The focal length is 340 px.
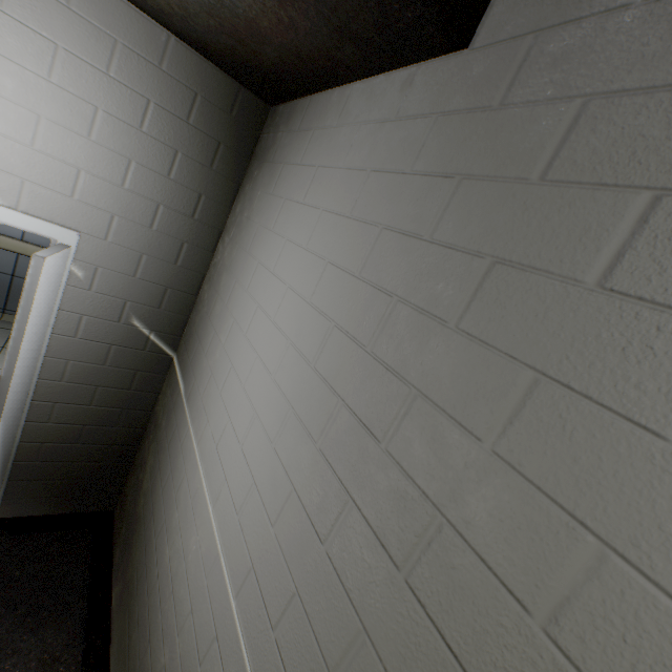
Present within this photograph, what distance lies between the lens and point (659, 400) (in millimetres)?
468

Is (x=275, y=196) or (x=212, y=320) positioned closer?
(x=275, y=196)

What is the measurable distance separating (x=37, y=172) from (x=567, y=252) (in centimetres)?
240

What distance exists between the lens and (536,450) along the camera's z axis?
0.57 m

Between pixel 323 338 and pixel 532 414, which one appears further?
pixel 323 338

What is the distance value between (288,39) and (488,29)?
798 millimetres

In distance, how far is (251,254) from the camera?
1.80m

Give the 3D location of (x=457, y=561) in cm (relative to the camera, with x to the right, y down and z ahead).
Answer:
(23, 42, 62)

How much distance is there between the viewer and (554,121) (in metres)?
0.68

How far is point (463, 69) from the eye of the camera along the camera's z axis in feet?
2.99

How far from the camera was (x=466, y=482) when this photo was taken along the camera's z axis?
645mm

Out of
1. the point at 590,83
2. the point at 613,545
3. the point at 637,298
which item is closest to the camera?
the point at 613,545

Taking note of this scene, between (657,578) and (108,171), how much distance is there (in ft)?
8.39

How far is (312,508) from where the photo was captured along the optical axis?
962 mm

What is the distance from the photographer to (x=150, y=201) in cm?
205

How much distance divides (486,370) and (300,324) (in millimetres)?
730

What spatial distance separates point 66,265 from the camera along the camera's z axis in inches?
77.2

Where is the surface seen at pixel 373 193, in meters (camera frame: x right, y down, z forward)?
(0.12, -0.46, 1.09)

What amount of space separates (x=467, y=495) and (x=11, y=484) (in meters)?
3.14

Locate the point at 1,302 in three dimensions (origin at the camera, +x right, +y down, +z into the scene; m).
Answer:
(-4.41, -0.44, 4.43)

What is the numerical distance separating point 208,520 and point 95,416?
156 centimetres

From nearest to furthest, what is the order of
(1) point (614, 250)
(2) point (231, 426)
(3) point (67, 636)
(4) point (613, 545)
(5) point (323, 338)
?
(4) point (613, 545) → (1) point (614, 250) → (5) point (323, 338) → (2) point (231, 426) → (3) point (67, 636)

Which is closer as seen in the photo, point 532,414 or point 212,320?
point 532,414
